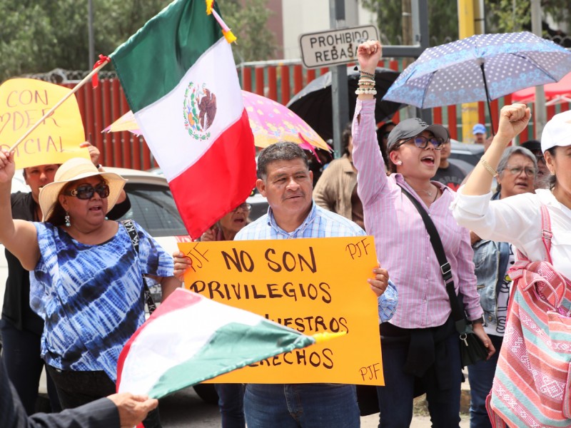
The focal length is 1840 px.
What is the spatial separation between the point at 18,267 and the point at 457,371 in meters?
2.48

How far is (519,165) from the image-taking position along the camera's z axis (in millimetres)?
11078

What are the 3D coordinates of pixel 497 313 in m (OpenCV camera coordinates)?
(1.22, 0.57, 10.52)

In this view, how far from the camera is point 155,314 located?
606cm

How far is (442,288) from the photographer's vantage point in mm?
9242

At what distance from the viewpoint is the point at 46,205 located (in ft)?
29.7

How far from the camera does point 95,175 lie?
9.16 metres

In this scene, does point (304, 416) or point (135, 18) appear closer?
point (304, 416)

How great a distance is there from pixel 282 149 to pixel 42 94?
3.19 meters

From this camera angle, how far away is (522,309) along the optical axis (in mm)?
6996

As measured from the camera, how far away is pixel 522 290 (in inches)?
274

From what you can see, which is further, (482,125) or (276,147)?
(482,125)

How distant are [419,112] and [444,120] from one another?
1743 cm

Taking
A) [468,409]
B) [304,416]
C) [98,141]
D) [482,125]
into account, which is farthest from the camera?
[98,141]

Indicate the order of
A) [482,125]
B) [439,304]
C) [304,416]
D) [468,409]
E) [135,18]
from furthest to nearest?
1. [135,18]
2. [482,125]
3. [468,409]
4. [439,304]
5. [304,416]

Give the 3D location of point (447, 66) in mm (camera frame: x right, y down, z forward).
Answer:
(1199, -1093, 13617)

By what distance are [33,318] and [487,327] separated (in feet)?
8.53

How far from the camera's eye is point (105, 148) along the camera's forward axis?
4609 cm

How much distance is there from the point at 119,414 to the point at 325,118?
1480cm

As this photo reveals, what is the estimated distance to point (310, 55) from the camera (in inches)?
603

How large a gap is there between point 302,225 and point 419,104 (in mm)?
6110

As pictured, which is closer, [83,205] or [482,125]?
[83,205]

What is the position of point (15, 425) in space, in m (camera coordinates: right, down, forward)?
(-0.73, 0.57, 4.96)
